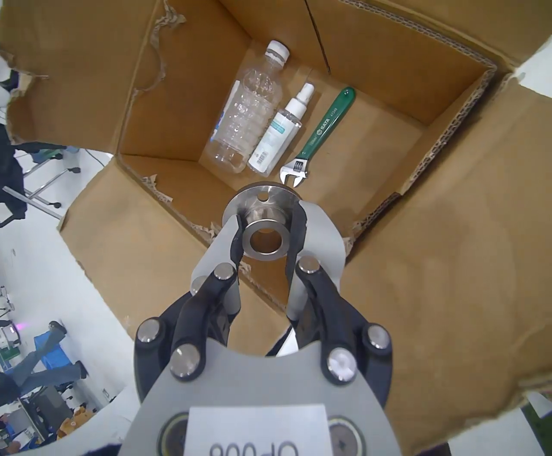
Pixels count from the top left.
<question>For this image, determine the depth of the box at x=432, y=87. (in metres) Use a full sentence.</question>
<answer>In this image, the depth of the box at x=432, y=87 is roughly 0.160 m.</answer>
<question>The spot at x=413, y=67 is how far from the camera? (in metres) Use a full sentence.</question>
<answer>The camera is separated from the spot at x=413, y=67 by 0.153 m.</answer>
<question>Let me check the distance from the box at x=432, y=87 to the spot at x=78, y=256. (in metres) Use a full sentence.</question>
<answer>distance from the box at x=432, y=87 to the spot at x=78, y=256 is roughly 0.403 m</answer>
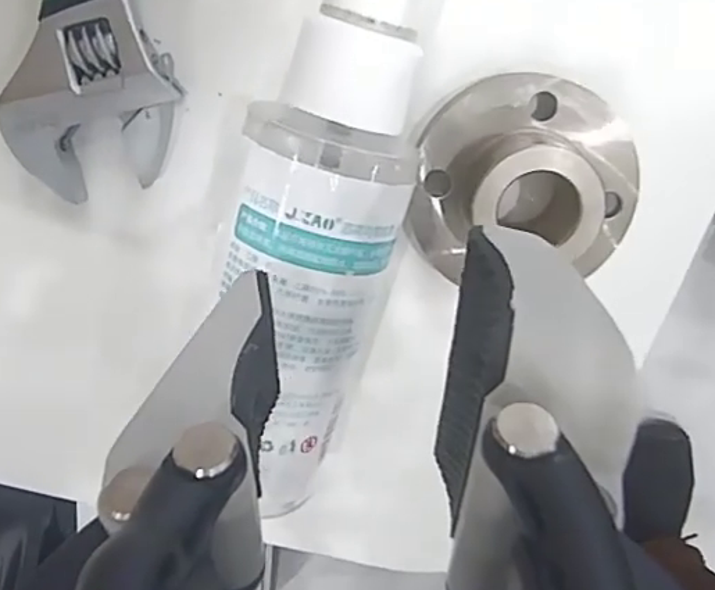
<question>For this image, determine the depth of the steel flange at x=524, y=185. (in metres) Use a full sentence.</question>
<answer>In this image, the depth of the steel flange at x=524, y=185 is roughly 0.157 m.</answer>
<question>The spot at x=358, y=20 is how far from the camera? (in metres) Use a full sentence.</question>
<answer>The camera is separated from the spot at x=358, y=20 by 0.150 m.</answer>
<question>Let me check the distance from the steel flange at x=524, y=185 to the spot at x=195, y=372. (in metres) Use a full sentence.</question>
<answer>distance from the steel flange at x=524, y=185 to the spot at x=195, y=372 is roughly 0.091 m</answer>
